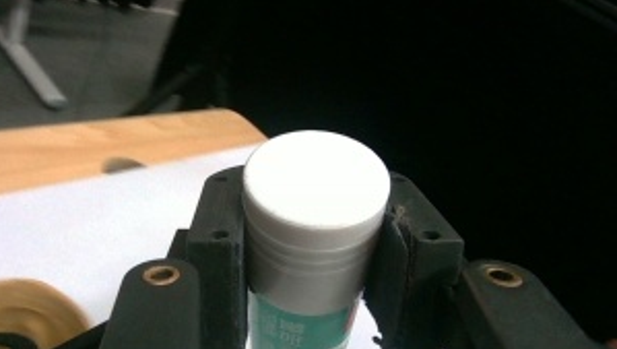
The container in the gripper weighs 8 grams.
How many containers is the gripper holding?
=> The gripper is holding one container.
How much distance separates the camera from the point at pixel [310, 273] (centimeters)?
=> 8.7 centimetres
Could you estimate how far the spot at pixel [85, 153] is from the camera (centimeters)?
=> 41.7 centimetres
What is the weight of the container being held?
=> The container weighs 8 grams.
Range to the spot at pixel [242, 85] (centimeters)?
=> 146.2 centimetres
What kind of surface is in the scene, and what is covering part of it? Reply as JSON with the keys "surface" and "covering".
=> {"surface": "light wooden table", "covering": "white sheet"}
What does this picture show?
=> A black gripper is holding a small container with a white lid and a green label, with a light wooden table partly covered by a white sheet behind it.
